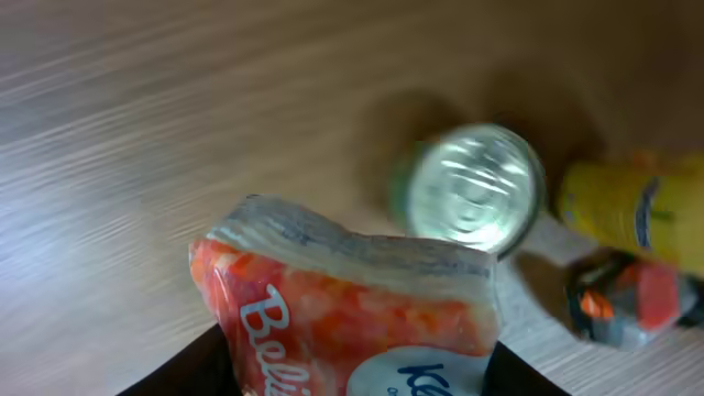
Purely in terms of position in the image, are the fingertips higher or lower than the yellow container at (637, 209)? lower
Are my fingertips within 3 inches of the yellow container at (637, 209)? no
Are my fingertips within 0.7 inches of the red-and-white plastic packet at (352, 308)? no
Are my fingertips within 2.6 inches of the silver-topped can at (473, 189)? no
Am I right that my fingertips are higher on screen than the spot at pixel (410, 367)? yes
